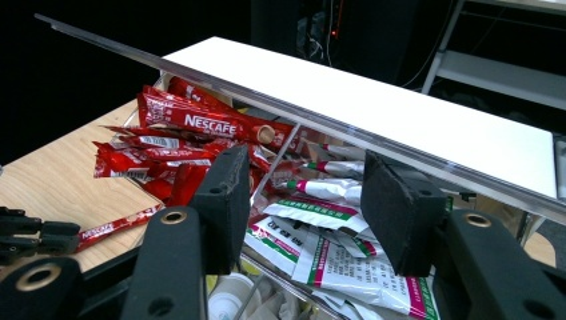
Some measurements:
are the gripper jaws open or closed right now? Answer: open
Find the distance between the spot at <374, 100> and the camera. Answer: 19.2 centimetres.
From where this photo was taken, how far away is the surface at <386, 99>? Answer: Estimated at 19.3 centimetres.
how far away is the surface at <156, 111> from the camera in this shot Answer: 21.3 centimetres from the camera.
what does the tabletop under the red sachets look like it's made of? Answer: It looks like light-coloured wood or a wood-effect laminate.
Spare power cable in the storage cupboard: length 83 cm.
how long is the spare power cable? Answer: The spare power cable is 83 cm long.
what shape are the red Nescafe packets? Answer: They are long, narrow sticks.
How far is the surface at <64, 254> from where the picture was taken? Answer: That's 36.0 centimetres.
